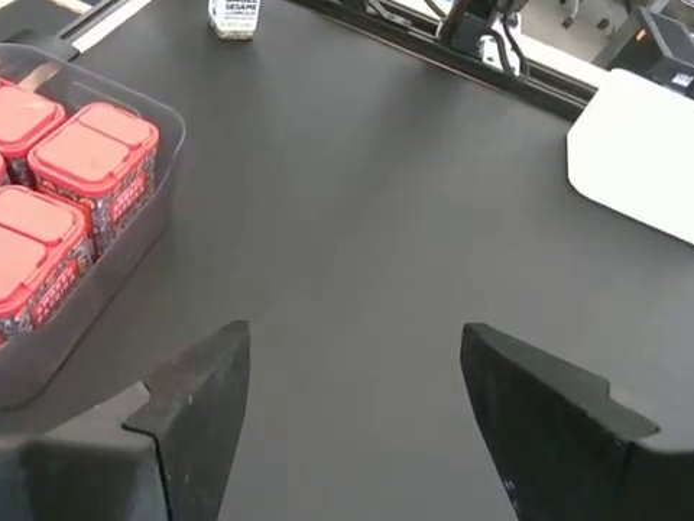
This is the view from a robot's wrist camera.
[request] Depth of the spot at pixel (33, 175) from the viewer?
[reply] 25.2 centimetres
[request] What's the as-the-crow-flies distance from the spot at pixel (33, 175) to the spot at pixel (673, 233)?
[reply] 59.9 centimetres
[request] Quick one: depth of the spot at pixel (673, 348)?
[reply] 43.2 centimetres
